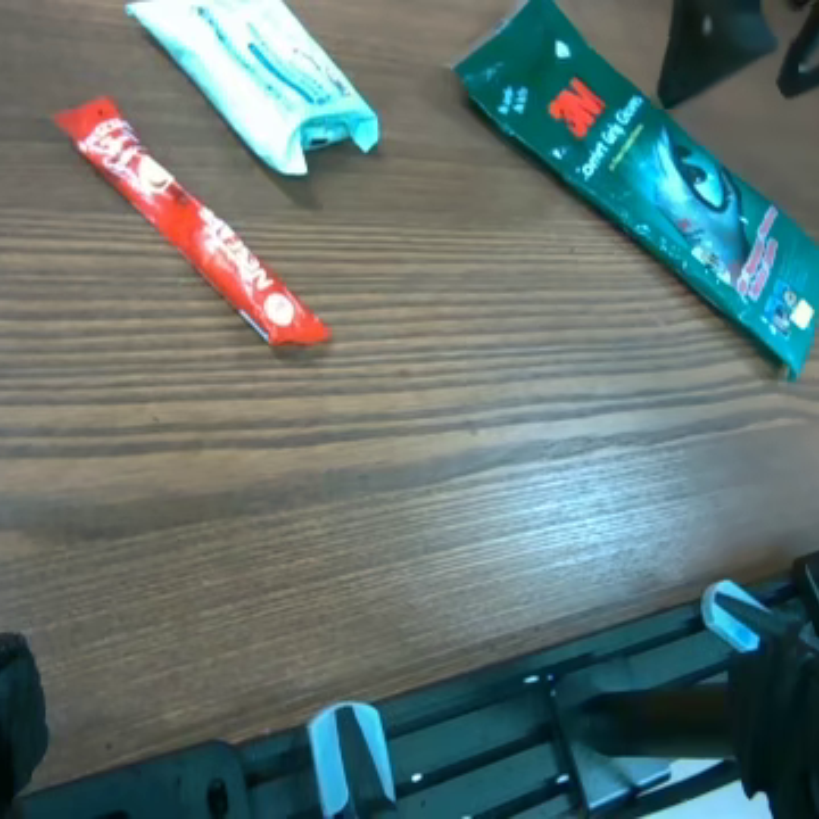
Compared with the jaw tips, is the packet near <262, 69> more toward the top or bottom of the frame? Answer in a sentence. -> The packet near <262, 69> is nearer the top of the frame than the jaw tips.
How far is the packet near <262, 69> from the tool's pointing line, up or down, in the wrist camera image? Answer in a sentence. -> According to the wrist camera, the packet near <262, 69> sits relative to the claw's center line at 64 mm up.
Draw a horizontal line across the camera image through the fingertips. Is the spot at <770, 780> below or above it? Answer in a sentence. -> In the camera image, the spot at <770, 780> is below the fingertips.
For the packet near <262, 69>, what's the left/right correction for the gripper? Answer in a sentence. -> The lateral offset of the packet near <262, 69> from the gripper fingertips is 67 mm to the left.
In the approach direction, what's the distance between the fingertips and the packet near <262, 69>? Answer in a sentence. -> Counting only the direction the gripper points, the packet near <262, 69> is ahead of the jaw tips by 333 mm.
